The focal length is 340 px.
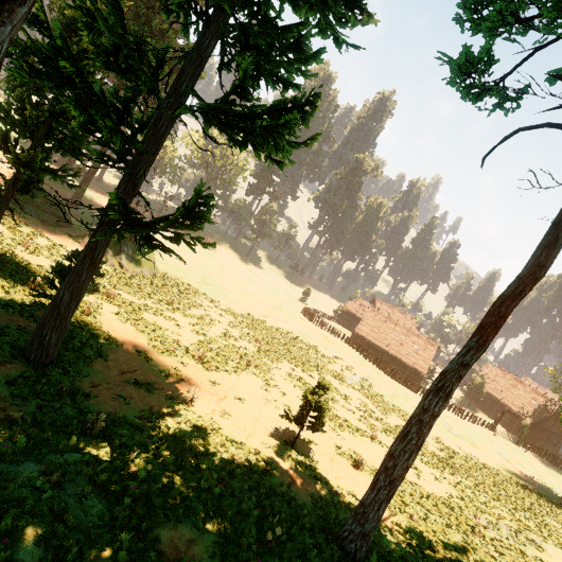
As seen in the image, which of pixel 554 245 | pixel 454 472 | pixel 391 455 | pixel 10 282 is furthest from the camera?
pixel 454 472

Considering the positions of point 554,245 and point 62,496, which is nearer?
point 62,496

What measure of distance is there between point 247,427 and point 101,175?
67.7m

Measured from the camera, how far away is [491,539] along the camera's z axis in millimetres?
15638

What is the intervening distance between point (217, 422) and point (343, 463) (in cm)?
688

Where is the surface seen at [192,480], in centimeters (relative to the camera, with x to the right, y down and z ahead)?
(-268, 611, 1085)

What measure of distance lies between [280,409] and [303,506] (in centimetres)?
816

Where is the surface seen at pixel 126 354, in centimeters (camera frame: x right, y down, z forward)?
(-781, 371, 1792)

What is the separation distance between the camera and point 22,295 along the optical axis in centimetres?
1743

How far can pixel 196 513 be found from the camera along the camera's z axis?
947 centimetres

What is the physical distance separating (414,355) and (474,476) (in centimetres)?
2954

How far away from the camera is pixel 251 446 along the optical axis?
14.4m

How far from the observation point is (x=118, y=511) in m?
8.32

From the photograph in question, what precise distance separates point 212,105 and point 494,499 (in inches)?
1035

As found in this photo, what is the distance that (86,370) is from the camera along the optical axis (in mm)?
14757

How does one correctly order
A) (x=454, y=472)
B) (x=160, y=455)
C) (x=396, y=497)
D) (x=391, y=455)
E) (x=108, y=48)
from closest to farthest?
(x=391, y=455)
(x=160, y=455)
(x=108, y=48)
(x=396, y=497)
(x=454, y=472)

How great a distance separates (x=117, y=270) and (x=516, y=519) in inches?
1336

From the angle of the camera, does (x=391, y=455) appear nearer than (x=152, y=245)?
No

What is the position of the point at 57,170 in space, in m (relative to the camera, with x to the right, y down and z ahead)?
(-11.42, -5.74, 17.82)

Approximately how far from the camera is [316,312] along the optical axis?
61.4m

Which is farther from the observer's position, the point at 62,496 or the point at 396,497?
the point at 396,497

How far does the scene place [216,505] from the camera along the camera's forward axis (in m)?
10.1

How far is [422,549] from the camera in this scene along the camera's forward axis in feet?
42.7
